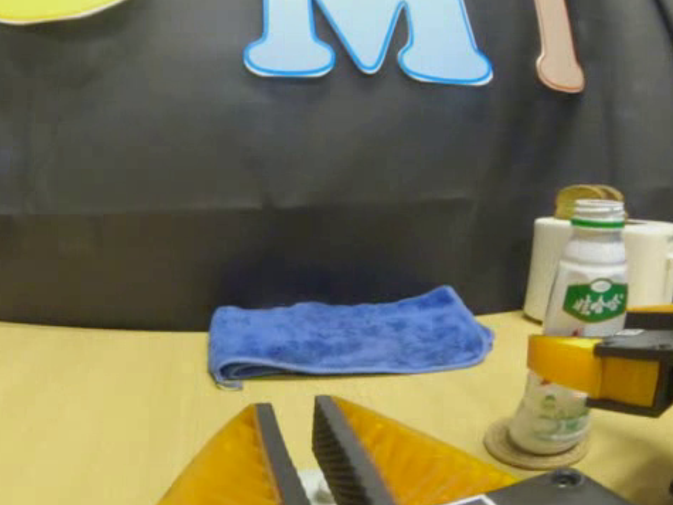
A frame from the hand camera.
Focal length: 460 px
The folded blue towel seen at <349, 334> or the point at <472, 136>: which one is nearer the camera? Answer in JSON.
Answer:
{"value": "folded blue towel seen at <349, 334>"}
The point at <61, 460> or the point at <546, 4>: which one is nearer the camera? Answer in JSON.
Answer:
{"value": "point at <61, 460>"}
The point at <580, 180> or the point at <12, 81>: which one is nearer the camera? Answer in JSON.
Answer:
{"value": "point at <12, 81>"}
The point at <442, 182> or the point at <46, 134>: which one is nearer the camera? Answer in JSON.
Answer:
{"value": "point at <46, 134>"}
